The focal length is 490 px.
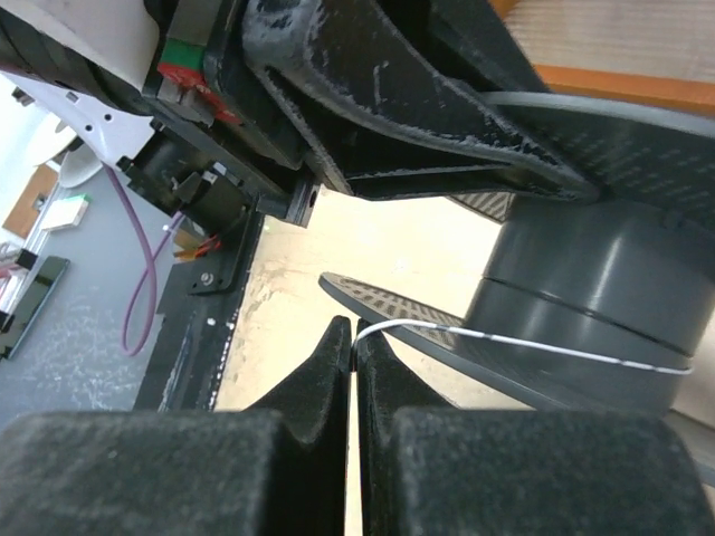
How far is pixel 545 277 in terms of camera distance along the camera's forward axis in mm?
157

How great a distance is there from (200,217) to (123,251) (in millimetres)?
211

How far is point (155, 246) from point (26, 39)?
548mm

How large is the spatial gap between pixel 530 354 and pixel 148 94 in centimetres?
12.7

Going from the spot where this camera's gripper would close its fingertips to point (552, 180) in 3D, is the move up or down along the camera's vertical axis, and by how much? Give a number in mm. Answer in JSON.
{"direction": "up", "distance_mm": 43}

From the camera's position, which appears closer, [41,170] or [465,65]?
[465,65]

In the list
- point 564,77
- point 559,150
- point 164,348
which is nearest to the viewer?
point 559,150

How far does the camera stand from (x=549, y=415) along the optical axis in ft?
0.111

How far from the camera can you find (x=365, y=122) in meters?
0.096

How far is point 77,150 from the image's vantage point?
901mm

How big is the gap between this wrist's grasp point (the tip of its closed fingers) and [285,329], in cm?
31.5

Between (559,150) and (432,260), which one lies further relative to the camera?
(432,260)

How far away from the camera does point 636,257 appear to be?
0.481ft

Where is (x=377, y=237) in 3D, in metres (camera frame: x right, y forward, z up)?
(0.018, 0.452, 0.028)

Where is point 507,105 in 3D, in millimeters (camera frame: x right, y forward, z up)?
(36, 118, 39)

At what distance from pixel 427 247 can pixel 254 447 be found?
38.9cm

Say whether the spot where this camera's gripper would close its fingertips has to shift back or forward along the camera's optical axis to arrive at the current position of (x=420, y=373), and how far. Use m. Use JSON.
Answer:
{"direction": "forward", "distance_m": 0.214}

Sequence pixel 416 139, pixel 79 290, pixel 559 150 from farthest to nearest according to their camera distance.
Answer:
pixel 79 290 → pixel 559 150 → pixel 416 139

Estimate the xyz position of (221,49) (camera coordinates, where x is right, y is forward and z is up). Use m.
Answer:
(-0.021, 0.074, 0.033)

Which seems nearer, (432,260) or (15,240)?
(432,260)

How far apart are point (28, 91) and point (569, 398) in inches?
18.12

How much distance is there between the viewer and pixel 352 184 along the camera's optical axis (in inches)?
6.05

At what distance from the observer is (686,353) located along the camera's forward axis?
0.154 metres

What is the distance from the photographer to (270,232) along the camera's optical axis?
536 mm

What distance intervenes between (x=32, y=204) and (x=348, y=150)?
3.078 meters

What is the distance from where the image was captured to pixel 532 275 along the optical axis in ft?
0.527

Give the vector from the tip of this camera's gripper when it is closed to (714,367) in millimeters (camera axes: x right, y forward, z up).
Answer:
(203, 121, -39)
